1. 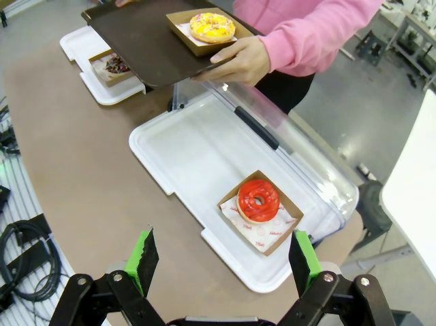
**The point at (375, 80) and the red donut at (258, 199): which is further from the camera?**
The point at (375, 80) is the more distant one.

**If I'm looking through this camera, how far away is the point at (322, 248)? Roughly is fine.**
Estimated at 504 millimetres.

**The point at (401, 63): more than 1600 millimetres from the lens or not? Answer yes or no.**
yes

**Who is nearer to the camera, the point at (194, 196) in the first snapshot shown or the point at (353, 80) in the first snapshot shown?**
The closer one is the point at (194, 196) in the first snapshot shown.

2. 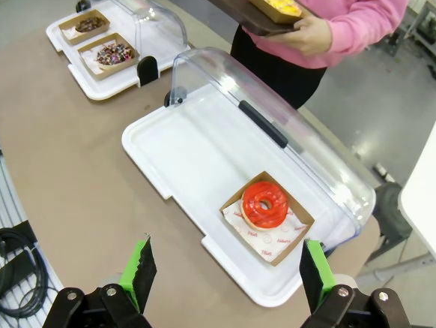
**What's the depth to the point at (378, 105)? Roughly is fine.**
Looks like 2206 millimetres.

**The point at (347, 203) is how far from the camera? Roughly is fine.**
349 millimetres.

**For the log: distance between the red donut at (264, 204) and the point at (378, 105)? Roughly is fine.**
roughly 2315 millimetres

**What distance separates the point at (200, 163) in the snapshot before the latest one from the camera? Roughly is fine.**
Depth: 550 millimetres.

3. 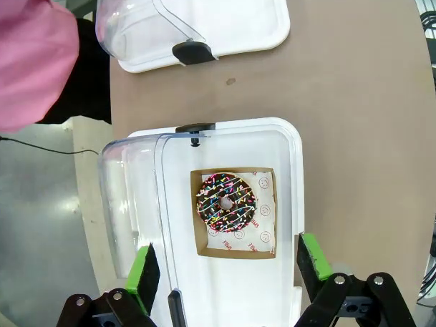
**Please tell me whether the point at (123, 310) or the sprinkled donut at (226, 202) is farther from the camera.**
The sprinkled donut at (226, 202) is deeper.

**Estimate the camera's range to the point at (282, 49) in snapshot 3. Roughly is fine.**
Roughly 375 millimetres.

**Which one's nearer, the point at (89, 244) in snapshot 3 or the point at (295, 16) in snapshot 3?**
Should be the point at (295, 16) in snapshot 3.

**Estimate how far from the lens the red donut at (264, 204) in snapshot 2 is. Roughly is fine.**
502 millimetres.

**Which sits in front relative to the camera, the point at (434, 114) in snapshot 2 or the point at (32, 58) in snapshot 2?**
The point at (32, 58) in snapshot 2.

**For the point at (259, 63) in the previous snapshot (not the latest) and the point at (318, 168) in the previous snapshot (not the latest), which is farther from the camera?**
The point at (259, 63) in the previous snapshot (not the latest) is farther.

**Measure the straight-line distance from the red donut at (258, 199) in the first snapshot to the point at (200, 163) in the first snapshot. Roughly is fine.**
I'd say 154 millimetres.

